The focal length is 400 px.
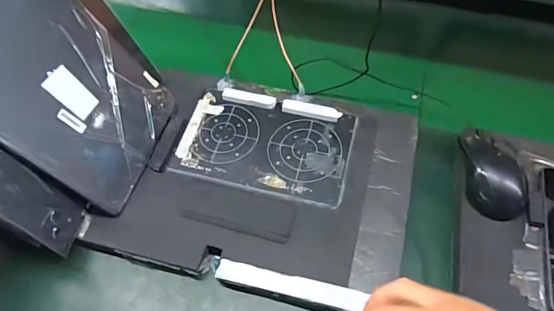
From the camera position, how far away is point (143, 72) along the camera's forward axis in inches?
19.16

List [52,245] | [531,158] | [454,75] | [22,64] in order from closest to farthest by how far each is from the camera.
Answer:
[22,64] → [52,245] → [531,158] → [454,75]

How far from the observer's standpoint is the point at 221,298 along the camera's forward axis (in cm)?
42.9

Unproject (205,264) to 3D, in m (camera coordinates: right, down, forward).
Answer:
(-0.079, 0.120, 0.442)

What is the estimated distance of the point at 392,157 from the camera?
1.585 ft

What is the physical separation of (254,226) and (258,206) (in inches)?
0.93

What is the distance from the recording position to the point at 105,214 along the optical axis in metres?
0.448

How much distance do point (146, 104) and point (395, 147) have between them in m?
0.309

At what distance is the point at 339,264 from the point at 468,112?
0.962ft

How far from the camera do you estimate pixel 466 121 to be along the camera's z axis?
1.790 feet

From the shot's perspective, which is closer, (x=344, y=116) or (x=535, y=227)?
(x=535, y=227)

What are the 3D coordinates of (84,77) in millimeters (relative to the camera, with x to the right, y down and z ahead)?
(-202, -82, 420)

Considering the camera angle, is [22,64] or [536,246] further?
[536,246]

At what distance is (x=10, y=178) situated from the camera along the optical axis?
1.251 ft

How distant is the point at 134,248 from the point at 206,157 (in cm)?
13.2

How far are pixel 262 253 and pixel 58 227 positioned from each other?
219 millimetres

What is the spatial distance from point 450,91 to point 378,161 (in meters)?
0.187

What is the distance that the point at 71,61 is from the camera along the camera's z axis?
0.410 m

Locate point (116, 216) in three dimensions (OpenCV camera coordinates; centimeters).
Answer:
(-18.0, 6.9, 44.9)

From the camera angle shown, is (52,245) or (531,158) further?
(531,158)

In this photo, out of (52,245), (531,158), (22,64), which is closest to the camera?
(22,64)

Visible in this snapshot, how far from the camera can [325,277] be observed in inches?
16.29

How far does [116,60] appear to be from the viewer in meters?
0.453
